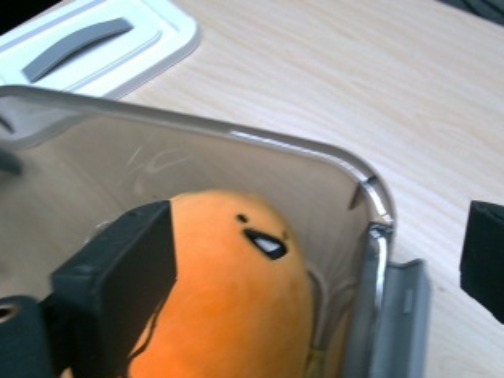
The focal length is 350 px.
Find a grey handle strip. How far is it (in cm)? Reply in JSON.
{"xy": [89, 36], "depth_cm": 38.6}
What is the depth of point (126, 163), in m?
0.224
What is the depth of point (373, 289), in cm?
13.1
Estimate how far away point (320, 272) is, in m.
0.259
